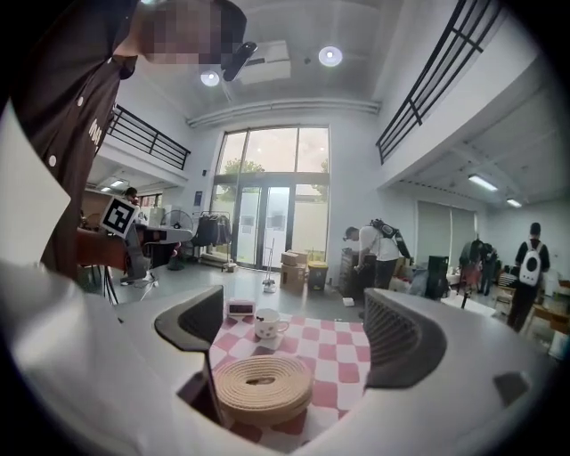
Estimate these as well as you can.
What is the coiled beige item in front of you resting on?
A pink and white checkered cloth
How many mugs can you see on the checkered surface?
One
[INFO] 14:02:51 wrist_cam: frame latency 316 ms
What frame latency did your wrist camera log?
316 ms
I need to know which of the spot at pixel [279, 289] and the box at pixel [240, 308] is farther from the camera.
The spot at pixel [279, 289]
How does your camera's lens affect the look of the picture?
The wide fisheye view bends straight lines and leaves the corners dark.
